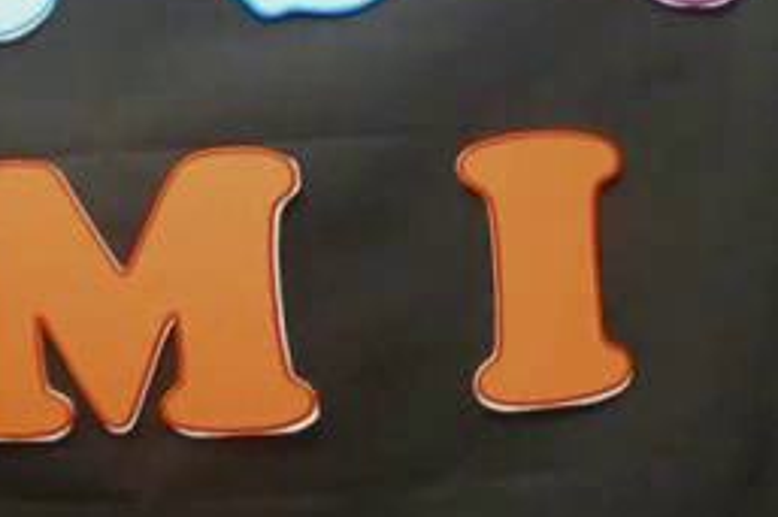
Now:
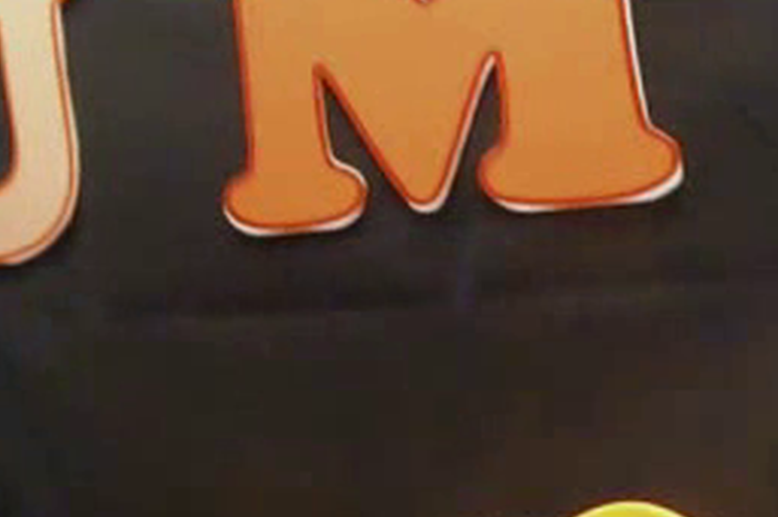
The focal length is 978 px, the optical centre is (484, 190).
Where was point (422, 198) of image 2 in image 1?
[116, 422]
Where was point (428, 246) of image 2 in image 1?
[121, 458]
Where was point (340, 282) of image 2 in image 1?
[52, 481]
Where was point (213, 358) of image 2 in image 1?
out of view
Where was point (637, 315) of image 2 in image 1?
out of view
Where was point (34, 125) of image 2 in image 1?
out of view
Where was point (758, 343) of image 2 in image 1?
out of view
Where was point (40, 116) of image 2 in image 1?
out of view
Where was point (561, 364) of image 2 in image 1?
out of view
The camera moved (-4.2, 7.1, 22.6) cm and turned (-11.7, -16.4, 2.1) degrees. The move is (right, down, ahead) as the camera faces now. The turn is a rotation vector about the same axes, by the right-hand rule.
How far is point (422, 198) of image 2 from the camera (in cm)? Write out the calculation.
Match in image 1: (116, 422)
Lens distortion: too large to triangulate
Estimated depth ≈ 77.5 cm
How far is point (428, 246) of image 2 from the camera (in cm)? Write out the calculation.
Match in image 1: (121, 458)
Lens distortion: too large to triangulate
Estimated depth ≈ 77.8 cm
